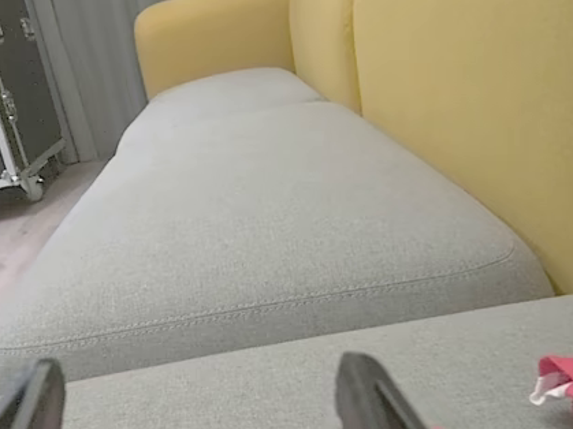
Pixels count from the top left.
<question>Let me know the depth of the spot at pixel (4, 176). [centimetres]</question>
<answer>255.3</answer>
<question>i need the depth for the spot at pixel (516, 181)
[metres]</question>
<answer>0.740</answer>
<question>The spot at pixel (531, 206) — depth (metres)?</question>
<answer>0.703</answer>
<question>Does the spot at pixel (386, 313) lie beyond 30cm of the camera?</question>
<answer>Yes</answer>
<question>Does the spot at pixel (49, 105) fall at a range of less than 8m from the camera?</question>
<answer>Yes</answer>
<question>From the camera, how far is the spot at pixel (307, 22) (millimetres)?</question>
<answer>2212</answer>
